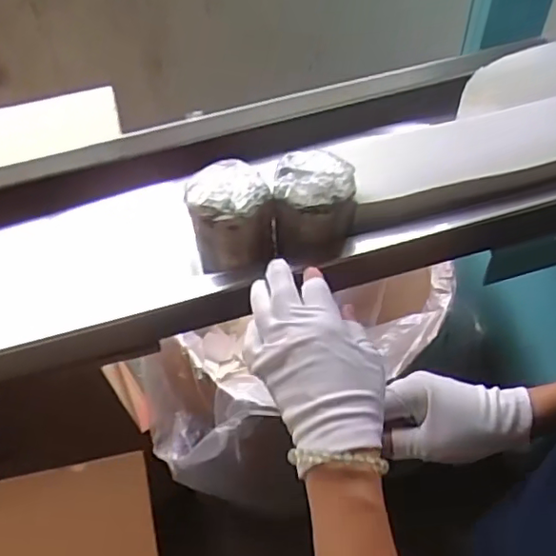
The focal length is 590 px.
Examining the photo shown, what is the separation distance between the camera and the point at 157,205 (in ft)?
2.560

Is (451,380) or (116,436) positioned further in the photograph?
(116,436)

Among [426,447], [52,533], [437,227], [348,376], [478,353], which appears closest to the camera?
[348,376]

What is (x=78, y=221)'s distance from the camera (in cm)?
77.8

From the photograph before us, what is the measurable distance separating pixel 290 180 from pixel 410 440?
0.286 metres

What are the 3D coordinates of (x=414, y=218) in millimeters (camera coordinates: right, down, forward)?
(154, -67, 665)

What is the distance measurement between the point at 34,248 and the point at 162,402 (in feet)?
1.322

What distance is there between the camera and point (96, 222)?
78.4cm

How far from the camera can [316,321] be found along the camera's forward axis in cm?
43.2

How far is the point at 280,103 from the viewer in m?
0.763

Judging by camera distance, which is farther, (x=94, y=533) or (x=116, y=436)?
(x=116, y=436)

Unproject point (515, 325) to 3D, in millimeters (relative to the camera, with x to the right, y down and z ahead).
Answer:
(446, 88, 1108)

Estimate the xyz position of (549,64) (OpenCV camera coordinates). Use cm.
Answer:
(35.0, -27.5, 75.9)

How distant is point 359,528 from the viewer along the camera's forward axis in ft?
1.177

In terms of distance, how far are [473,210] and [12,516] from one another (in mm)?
561

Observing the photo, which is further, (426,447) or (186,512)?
(186,512)

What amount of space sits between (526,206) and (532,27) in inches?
22.73

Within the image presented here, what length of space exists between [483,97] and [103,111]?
52.0 centimetres

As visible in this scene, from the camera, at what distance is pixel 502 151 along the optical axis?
29.19 inches

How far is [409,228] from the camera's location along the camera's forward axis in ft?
2.155

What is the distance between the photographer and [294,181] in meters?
0.607

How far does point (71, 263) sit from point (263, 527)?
30.96 inches

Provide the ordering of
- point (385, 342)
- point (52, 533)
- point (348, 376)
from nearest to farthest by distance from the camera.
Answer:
point (348, 376)
point (52, 533)
point (385, 342)
